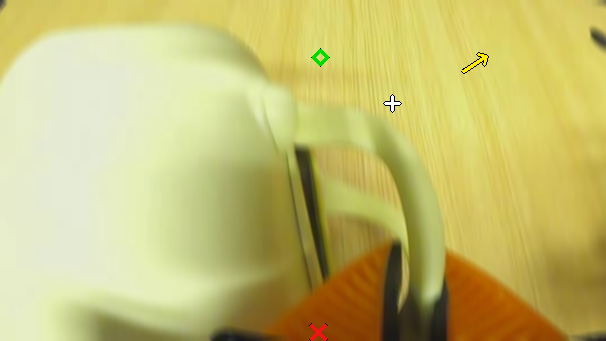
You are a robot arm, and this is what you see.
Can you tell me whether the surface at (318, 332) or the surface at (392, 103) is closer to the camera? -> The surface at (318, 332)
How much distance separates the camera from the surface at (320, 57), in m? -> 0.370 m
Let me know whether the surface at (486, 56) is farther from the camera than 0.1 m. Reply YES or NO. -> YES
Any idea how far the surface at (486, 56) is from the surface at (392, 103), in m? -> 0.141 m
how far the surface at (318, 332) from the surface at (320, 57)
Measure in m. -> 0.329 m
